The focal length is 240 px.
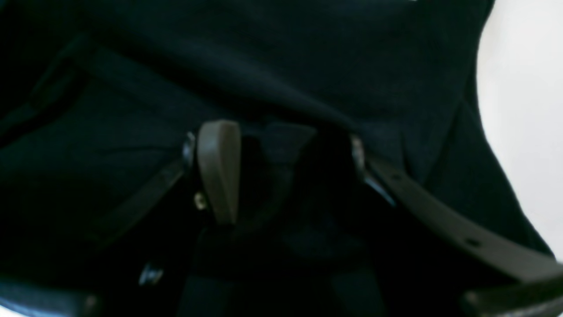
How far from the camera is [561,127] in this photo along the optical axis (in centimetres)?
15.4
